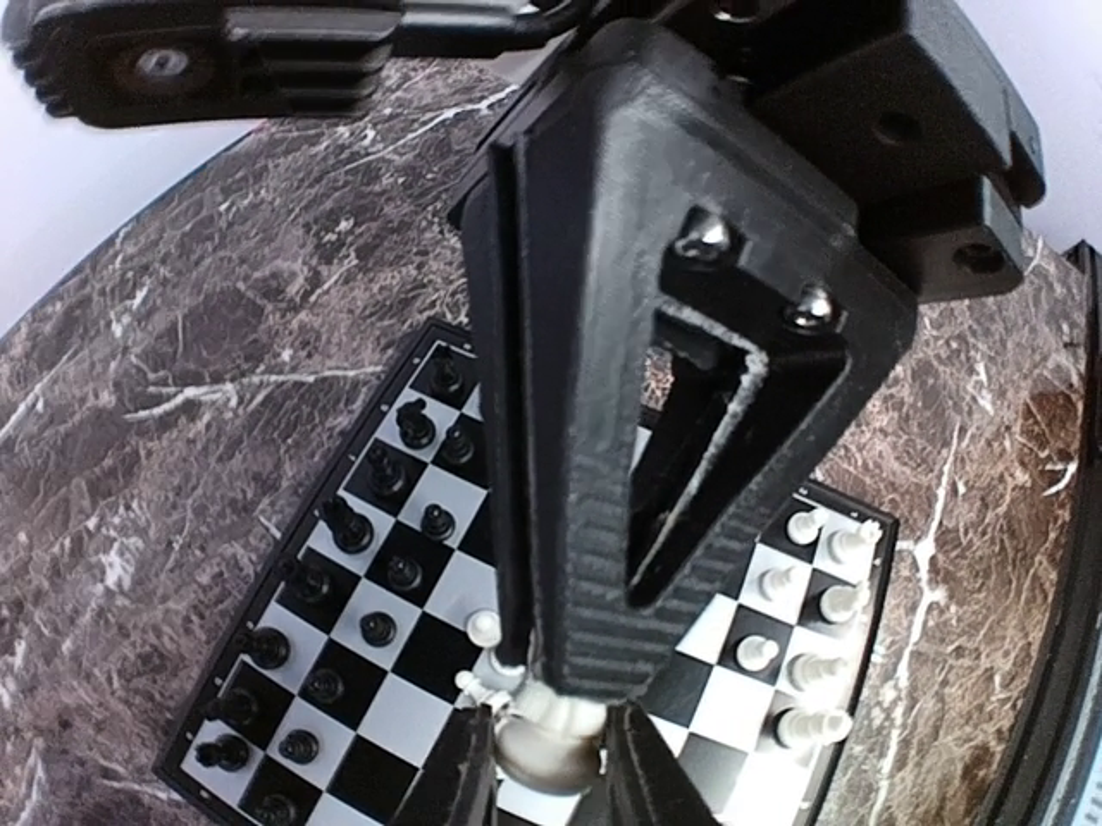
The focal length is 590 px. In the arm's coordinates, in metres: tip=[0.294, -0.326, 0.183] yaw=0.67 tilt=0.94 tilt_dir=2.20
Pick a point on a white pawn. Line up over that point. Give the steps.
White pawn: pixel (801, 730)
Spot straight below the gripper: (550, 728)
Gap right in the picture ≈ 0.117 m
Gap up in the picture ≈ -0.012 m
Picture right, in the arm's axes = (cos(yaw), sin(yaw)) = (cos(0.67), sin(0.67)) = (0.784, 0.621)
Picture up, in the arm's axes = (-sin(yaw), cos(yaw)) = (-0.621, 0.784)
Move = gap right × picture right + gap up × picture up = 0.117 × (0.784, 0.621) + (-0.012) × (-0.621, 0.784) = (0.099, 0.063) m
Target = tip + move = (0.294, -0.326) + (0.099, 0.063) = (0.393, -0.263) m
Distance to move = √(0.099² + 0.063²) = 0.117 m
Lined up before moving (within 0.02 m)? 0.117 ≥ 0.02, so no
